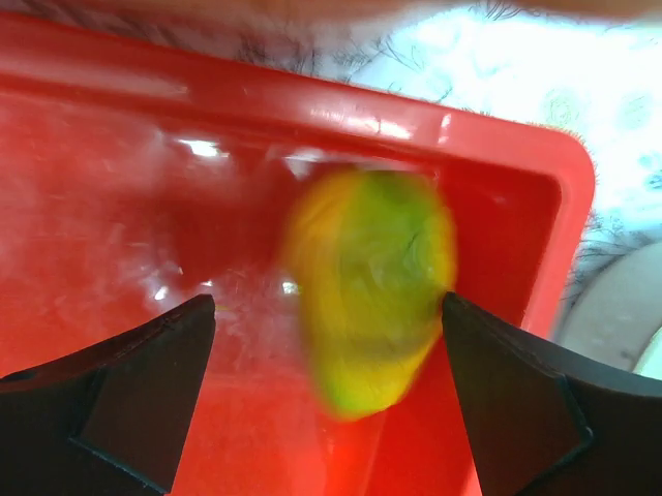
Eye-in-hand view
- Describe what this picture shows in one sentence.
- A blurry yellow and green object, which looks like a mango, is in a shiny red tray between two black gripper fingers, with a patterned white surface outside the tray.
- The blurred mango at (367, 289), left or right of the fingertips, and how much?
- 0.5 in right
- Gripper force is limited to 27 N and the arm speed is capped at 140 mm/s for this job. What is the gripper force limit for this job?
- 27 N
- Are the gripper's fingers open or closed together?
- The gripper's fingers are open.
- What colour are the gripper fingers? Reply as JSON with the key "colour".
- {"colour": "black"}
